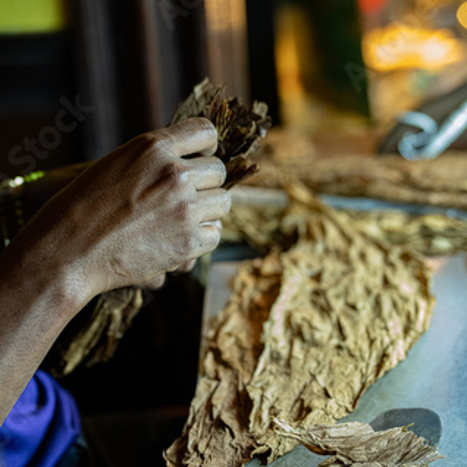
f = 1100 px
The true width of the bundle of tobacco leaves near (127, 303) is 3.2 inches.
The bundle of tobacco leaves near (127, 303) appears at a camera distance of 40.8 inches.
